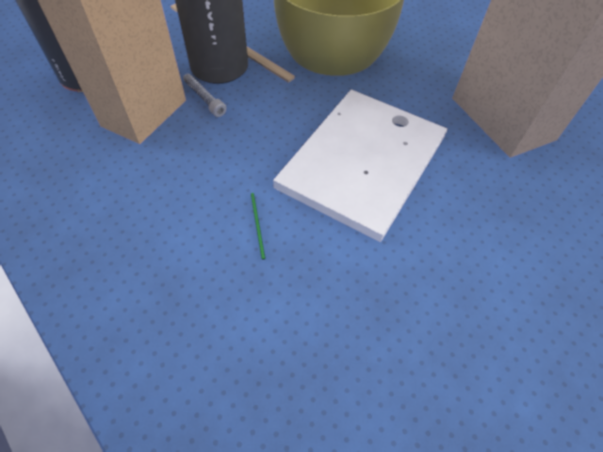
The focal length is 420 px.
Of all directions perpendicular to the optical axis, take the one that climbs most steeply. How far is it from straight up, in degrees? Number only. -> 56
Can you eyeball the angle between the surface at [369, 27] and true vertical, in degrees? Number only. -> 2
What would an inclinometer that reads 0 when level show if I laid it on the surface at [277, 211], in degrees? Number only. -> 0
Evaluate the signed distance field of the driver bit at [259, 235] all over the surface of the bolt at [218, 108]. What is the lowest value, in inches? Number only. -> 4
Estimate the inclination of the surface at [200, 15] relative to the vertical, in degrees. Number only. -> 0
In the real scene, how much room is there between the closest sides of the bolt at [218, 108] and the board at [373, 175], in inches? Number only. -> 4
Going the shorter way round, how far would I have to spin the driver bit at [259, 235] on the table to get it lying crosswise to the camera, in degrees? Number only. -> 79
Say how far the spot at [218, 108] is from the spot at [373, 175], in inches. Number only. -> 7
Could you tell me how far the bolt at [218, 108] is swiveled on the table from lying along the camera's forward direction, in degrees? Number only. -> 41
